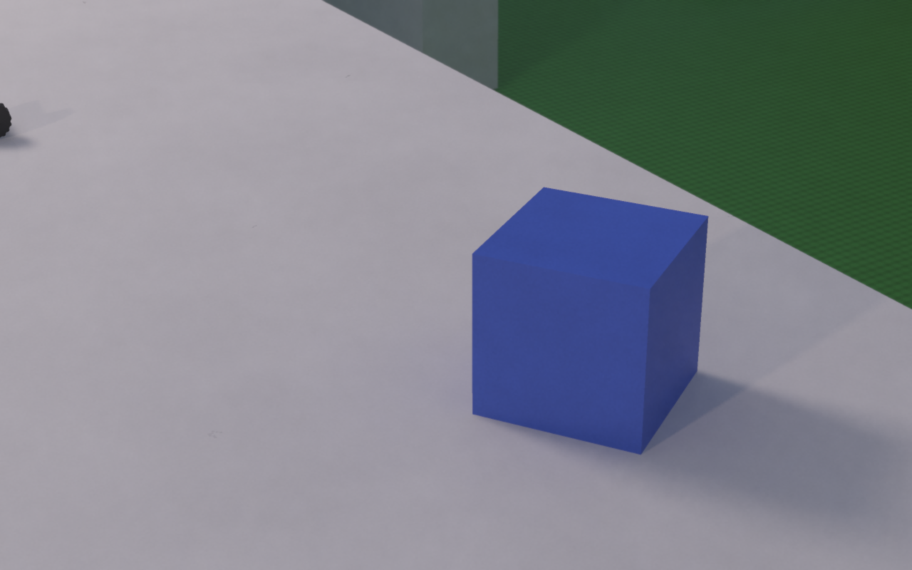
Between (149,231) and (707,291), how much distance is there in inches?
6.98

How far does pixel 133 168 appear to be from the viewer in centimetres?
54.6

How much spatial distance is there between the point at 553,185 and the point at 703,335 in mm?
113

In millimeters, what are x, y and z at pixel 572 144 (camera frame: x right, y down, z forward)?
(42, -50, 563)

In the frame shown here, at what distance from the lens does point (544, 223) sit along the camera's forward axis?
393mm

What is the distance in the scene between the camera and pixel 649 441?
38.5 centimetres

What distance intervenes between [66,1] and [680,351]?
0.436 m

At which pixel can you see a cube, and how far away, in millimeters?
(588, 317), 370 millimeters

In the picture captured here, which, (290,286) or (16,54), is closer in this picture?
(290,286)

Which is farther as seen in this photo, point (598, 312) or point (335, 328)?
point (335, 328)

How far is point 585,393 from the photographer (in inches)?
14.94

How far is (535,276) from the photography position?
37.2 centimetres

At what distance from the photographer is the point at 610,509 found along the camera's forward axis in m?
0.360

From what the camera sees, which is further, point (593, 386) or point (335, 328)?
point (335, 328)

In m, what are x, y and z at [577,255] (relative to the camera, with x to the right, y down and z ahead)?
(0.029, -0.007, 0.376)

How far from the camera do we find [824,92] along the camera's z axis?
2.807 metres

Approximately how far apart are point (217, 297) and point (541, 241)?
0.386 ft

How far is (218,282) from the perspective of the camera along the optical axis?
1.527 feet
